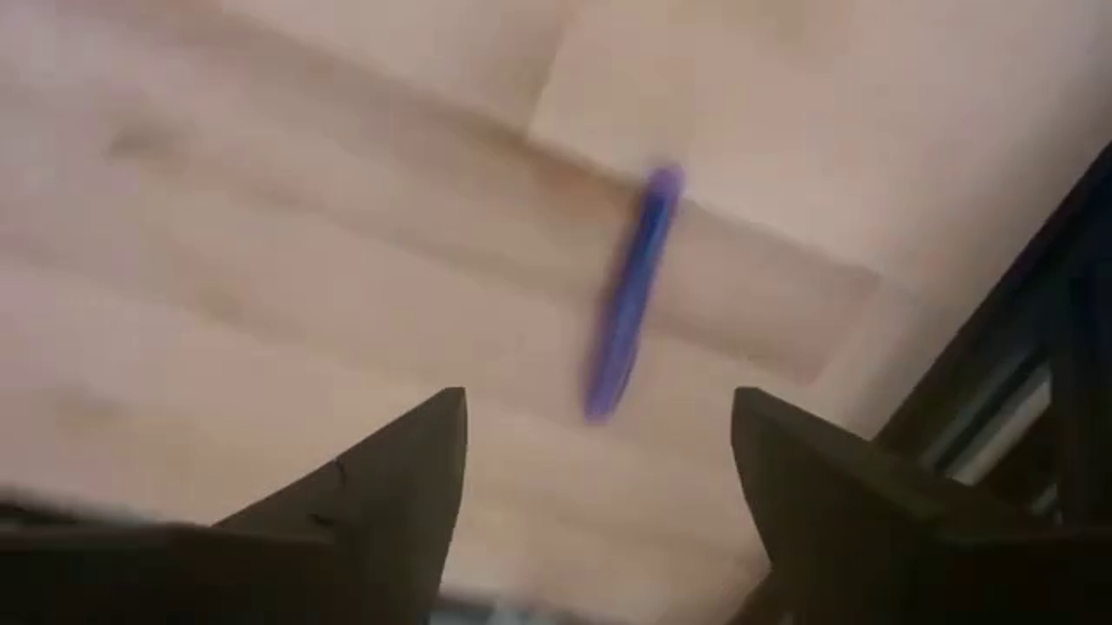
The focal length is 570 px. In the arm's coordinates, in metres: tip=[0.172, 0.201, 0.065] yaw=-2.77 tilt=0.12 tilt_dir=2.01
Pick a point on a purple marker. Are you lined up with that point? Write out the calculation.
Purple marker: at (629, 296)
Spot straight below the gripper: (582, 251)
Offset right in the picture ~ 0.017 m
Offset up in the picture ~ -0.015 m
Picture right, in the arm's axes = (cos(yaw), sin(yaw)) = (cos(-2.77), sin(-2.77)) = (-0.932, -0.363)
Picture up, in the arm's axes = (-sin(yaw), cos(yaw)) = (0.363, -0.932)
Move = offset right * picture right + offset up * picture up = 0.017 * (-0.932, -0.363) + (-0.015) * (0.363, -0.932) = (-0.021, 0.008) m
Goal = tip + move = (0.172, 0.201) + (-0.021, 0.008) = (0.151, 0.209) m
Distance to move = sqrt((-0.021)**2 + 0.008**2) = 0.022 m
Lined up (within 0.02 m)? 0.022 >= 0.02, so no
